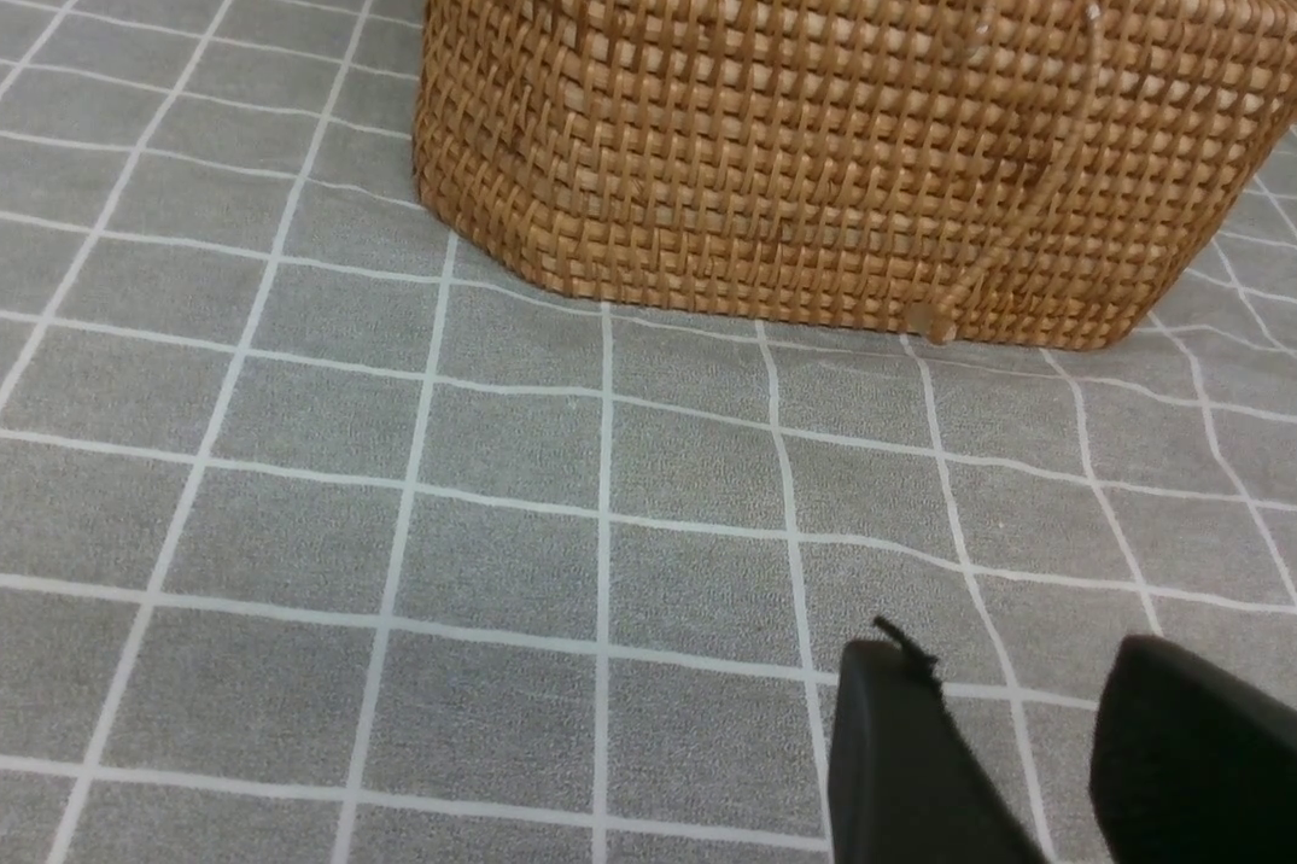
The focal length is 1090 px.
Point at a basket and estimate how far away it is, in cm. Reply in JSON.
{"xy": [834, 152], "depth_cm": 30.1}
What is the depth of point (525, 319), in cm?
32.1
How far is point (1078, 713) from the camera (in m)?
0.260
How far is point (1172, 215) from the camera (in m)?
0.324
